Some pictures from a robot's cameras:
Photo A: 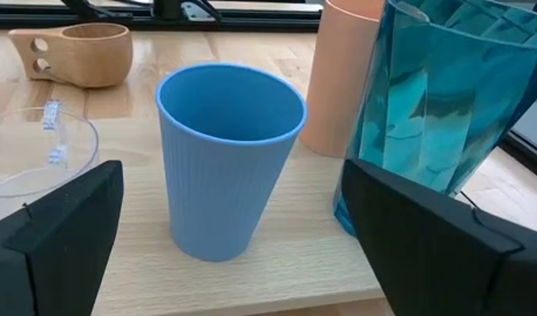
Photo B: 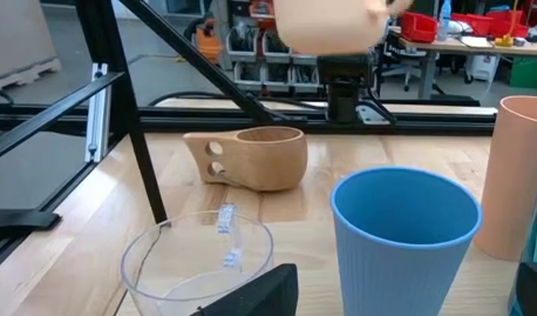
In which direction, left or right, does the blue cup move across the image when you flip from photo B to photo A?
left
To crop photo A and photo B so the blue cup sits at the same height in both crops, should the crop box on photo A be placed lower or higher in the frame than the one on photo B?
higher
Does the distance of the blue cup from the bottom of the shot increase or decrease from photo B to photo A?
increase
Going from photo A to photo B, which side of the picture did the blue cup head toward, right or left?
right
